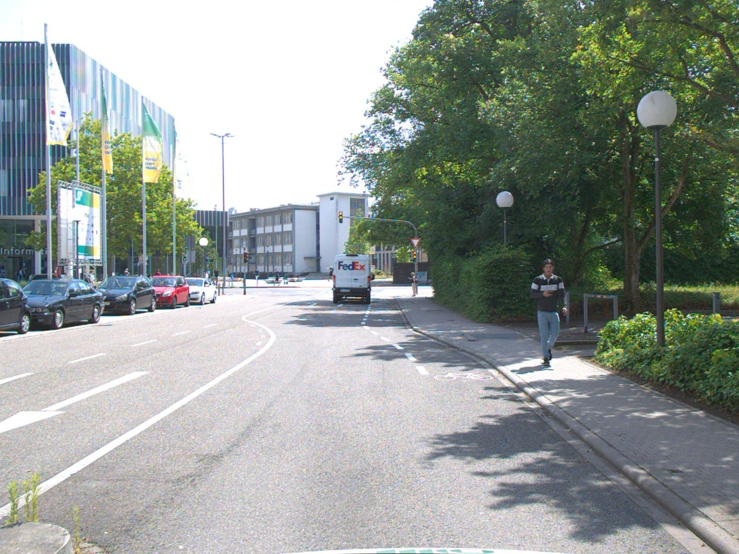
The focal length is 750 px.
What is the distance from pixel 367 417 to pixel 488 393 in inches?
91.2

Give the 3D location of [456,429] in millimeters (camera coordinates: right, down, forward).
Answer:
(872, 1460, 7473)

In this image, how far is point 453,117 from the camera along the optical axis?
28.6 m

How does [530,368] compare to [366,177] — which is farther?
[366,177]

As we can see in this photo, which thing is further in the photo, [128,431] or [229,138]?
[229,138]

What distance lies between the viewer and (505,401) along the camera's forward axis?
9.10 m

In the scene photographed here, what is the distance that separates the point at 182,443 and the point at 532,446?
3184mm

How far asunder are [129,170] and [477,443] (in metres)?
52.3

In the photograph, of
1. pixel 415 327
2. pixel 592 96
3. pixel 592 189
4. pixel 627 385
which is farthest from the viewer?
pixel 592 189

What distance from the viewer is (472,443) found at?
6.89 m

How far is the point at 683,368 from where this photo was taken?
8.99m

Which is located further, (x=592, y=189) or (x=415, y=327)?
(x=592, y=189)

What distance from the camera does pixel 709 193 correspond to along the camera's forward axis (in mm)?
23295

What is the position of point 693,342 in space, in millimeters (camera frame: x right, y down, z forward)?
(3977, 762, 9012)

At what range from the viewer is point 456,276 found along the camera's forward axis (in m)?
31.4

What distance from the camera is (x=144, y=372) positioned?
38.8ft

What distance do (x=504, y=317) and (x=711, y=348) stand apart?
13507 mm

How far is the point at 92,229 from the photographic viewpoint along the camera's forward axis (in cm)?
3549

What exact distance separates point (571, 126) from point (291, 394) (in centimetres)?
1474

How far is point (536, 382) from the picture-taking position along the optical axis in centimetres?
1030

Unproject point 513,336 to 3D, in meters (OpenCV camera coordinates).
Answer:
(3.39, 1.34, 17.49)

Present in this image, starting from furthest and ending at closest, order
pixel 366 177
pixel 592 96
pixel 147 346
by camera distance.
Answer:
pixel 366 177, pixel 147 346, pixel 592 96

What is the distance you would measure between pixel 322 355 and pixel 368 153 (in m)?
34.2
